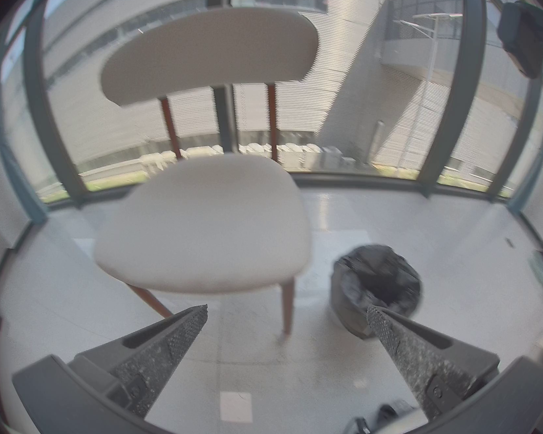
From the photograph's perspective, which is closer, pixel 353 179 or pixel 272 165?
pixel 272 165

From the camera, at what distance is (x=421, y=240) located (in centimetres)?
73.3

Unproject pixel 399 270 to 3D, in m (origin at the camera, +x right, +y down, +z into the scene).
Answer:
(0.356, 0.147, 0.386)

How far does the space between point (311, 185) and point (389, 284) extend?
2.484 ft

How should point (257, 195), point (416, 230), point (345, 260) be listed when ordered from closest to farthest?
point (257, 195) → point (345, 260) → point (416, 230)

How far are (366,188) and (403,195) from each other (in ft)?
1.001

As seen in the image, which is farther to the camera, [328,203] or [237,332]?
[328,203]

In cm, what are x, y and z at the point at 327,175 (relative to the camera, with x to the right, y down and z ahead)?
(35.2, -26.5, 104.2)

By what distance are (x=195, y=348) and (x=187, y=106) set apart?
104.0 centimetres

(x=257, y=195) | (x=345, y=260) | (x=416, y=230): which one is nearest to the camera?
(x=257, y=195)

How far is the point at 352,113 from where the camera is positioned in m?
0.819

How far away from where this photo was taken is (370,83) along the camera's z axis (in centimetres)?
69.5

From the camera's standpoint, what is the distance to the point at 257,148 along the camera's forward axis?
959mm

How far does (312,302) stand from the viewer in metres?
0.552

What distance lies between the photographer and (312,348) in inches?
17.08

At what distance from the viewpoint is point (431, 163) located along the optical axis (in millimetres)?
947

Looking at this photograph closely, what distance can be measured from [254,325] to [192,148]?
0.932 metres

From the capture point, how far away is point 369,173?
1074 millimetres

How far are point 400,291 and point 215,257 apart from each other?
1.541 ft

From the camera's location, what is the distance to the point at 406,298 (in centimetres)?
32.3

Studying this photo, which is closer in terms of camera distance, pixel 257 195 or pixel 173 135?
pixel 257 195

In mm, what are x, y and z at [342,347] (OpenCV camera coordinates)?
(221, 412, 423)

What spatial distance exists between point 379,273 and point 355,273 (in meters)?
0.106
